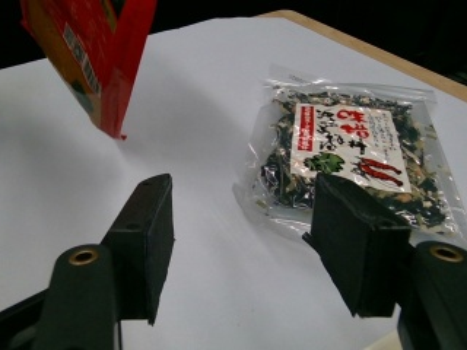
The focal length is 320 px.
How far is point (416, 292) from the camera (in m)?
0.065
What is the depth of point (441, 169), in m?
0.275
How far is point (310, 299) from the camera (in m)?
0.213
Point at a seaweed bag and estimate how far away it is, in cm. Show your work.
Location: (348, 130)
Edges: (249, 151), (449, 169)
Size in the image = sqrt((449 - 249)^2 + (169 - 151)^2) = 201 px
Actual size ≈ 17.6 cm
Distance = focal length * actual size / size in the image = 320 * 17.6 / 201 = 28.0 cm
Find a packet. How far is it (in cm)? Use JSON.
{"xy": [89, 32], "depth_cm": 20.8}
